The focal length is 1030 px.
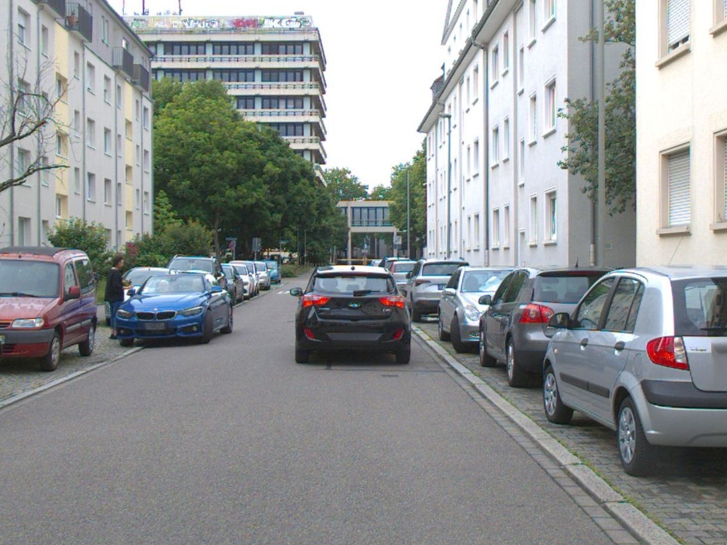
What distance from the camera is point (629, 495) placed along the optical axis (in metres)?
6.82

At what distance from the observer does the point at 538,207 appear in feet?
106

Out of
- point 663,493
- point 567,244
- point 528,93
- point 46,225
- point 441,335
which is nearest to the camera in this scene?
point 663,493

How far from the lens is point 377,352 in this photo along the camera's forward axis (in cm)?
1573

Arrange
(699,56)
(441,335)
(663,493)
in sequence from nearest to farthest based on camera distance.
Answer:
(663,493), (699,56), (441,335)

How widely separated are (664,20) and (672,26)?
244 millimetres

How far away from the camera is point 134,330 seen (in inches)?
784

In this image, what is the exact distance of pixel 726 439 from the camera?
23.2ft

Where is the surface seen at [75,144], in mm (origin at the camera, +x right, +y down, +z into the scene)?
(-14359, -6102, 51748)

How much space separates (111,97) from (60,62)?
1099 centimetres

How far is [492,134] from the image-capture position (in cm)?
4180

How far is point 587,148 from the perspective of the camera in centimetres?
2583

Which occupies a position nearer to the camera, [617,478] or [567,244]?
[617,478]

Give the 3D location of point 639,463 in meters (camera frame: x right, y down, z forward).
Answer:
(1.98, 1.31, 7.42)

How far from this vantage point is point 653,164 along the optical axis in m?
20.4

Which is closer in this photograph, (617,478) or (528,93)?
(617,478)

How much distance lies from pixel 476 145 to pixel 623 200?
22189 mm

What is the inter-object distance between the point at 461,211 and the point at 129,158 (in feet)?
79.0

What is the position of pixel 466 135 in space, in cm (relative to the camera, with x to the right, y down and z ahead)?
(483, -611, 4826)

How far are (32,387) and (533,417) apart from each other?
6.97 metres

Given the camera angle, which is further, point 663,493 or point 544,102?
point 544,102

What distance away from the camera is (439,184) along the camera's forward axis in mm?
63625

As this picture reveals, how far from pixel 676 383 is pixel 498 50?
34.0 meters
